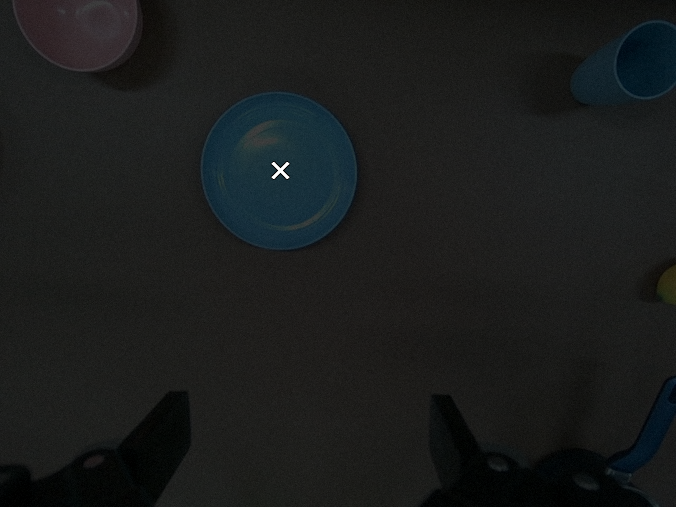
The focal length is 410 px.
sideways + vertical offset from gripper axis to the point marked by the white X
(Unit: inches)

left by 3 inches / up by 5 inches

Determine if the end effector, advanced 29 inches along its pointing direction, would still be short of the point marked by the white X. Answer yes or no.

no

